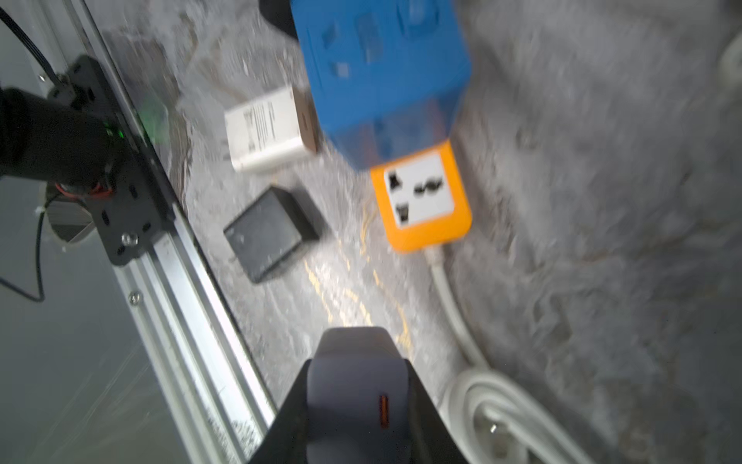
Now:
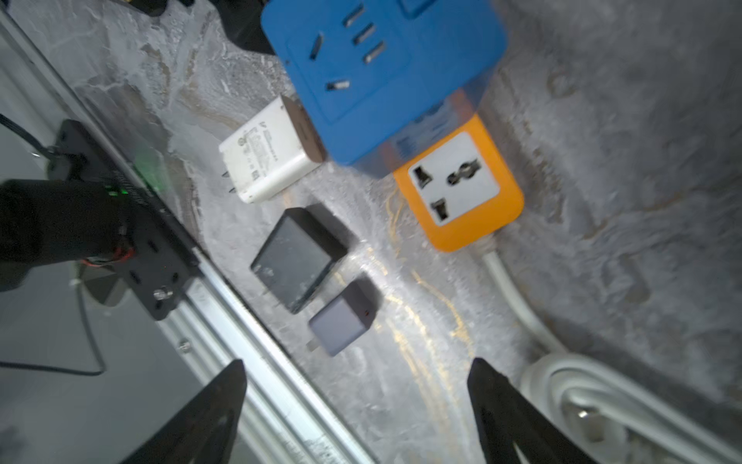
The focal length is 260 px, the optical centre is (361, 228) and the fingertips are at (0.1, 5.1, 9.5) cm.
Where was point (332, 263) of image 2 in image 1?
[302, 243]
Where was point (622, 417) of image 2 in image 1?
[526, 437]
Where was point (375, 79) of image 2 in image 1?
[369, 71]
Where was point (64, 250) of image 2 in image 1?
[46, 168]
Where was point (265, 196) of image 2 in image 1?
[255, 169]
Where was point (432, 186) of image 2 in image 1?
[400, 192]
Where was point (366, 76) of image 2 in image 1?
[363, 68]
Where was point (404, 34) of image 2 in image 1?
[398, 41]
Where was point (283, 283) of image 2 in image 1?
[251, 251]
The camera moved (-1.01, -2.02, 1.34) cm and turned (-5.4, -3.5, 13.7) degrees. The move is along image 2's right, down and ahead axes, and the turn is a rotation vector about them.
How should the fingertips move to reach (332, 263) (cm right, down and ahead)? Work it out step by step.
Same point in image 1: (302, 243)
Lens distortion: small
Corrected for the turn = (302, 243) rotated by (5.4, 3.5, -13.7) degrees = (321, 230)
Shift in y = 230 − 263 = -33 px
Pixels from centre = 230 − 228 = 2 px
Depth = (focal length × move down − pixels from centre × move ahead) ÷ shift = (260 × (-2.02) − 2 × 1.34) ÷ (-33) = (-525.2 − 2.68) ÷ (-33) = -527.88 ÷ (-33) = 16.0 cm
Right of the camera ≈ -1.8 cm
Down from the camera ≈ 2.0 cm
Offset = (right, down, depth) − fingertips = (-1.8, 2.0, 16.0) − (0.1, 5.1, 9.5) = (-1.9, -3.1, 6.5) cm
Between the fingers? no
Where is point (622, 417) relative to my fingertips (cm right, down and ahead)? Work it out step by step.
Same point in image 1: (526, 437)
Lens distortion: small
Corrected for the turn = (526, 437) rotated by (5.4, 3.5, -13.7) degrees = (580, 363)
Shift in y = 363 − 417 = -54 px
Pixels from centre = 363 − 228 = 135 px
Depth = (focal length × move down − pixels from centre × move ahead) ÷ shift = (260 × (-2.02) − 135 × 1.34) ÷ (-54) = (-525.2 − 180.9) ÷ (-54) = -706.1 ÷ (-54) = 13.1 cm
Right of the camera ≈ 13.2 cm
Down from the camera ≈ 8.9 cm
Offset = (right, down, depth) − fingertips = (13.2, 8.9, 13.1) − (0.1, 5.1, 9.5) = (13.1, 3.8, 3.6) cm
Between the fingers? no
